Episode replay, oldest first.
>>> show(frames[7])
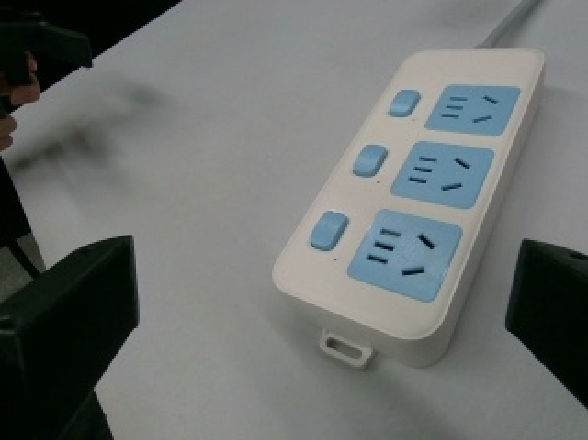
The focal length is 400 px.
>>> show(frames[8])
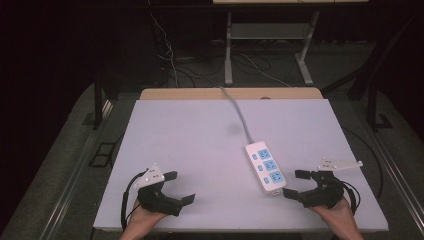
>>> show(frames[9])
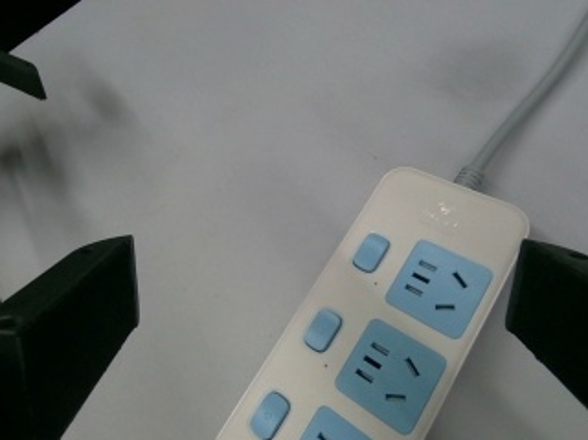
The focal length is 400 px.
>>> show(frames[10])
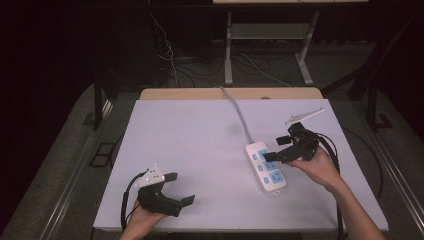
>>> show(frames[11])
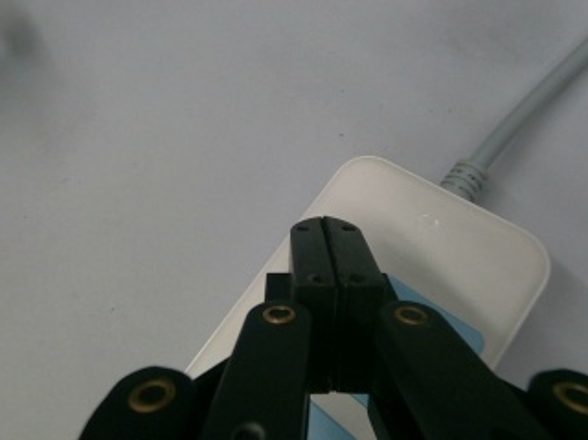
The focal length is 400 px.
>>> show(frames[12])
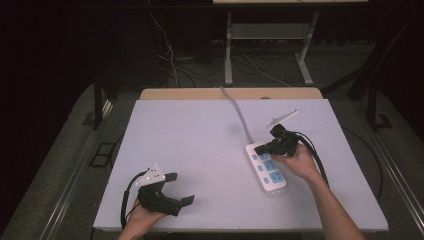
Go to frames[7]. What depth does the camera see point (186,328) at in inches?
Estimated at 7.9 in.

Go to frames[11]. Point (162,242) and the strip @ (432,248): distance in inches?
Estimated: 4.6 in.

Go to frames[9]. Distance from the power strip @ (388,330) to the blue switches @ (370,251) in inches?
Somewhere around 1.4 in.

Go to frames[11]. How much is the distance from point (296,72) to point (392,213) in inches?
Roughly 4.1 in.

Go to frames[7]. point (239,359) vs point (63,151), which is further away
It would be point (63,151).

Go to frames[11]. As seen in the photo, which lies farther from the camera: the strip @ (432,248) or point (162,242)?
The more distant is point (162,242).

